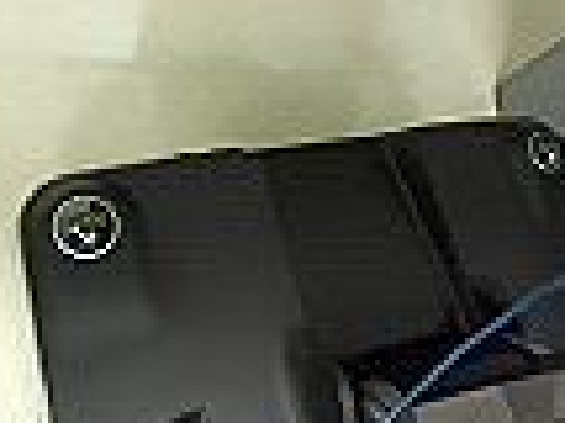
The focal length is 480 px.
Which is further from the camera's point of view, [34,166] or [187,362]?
[34,166]

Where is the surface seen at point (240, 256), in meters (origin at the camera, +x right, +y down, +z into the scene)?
(-0.039, 0.041, 0.438)

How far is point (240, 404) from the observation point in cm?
39.4

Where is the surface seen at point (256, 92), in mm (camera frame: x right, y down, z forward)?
(-45, -200, 814)

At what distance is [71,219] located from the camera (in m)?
0.396

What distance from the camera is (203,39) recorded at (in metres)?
0.802

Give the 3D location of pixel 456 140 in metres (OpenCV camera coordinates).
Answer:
(0.203, -0.083, 0.564)

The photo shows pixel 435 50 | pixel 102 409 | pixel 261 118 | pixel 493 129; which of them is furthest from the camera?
pixel 435 50

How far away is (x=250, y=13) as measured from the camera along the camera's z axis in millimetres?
846

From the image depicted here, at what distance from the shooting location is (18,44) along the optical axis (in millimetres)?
699

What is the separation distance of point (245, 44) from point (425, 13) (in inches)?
15.71

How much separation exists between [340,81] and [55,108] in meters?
0.477

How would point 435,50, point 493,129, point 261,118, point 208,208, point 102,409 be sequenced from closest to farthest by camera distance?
1. point 102,409
2. point 208,208
3. point 493,129
4. point 261,118
5. point 435,50

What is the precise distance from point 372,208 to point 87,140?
429 millimetres

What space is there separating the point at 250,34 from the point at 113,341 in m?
0.613

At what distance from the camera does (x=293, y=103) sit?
83.4 centimetres

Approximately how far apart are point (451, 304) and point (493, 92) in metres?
0.648

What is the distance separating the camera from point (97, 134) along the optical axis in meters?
0.706

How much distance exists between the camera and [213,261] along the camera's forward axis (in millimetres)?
430

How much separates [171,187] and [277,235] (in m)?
0.107

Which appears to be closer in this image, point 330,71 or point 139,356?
point 139,356

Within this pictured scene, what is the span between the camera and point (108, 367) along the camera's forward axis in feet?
1.260

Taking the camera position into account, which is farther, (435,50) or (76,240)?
(435,50)
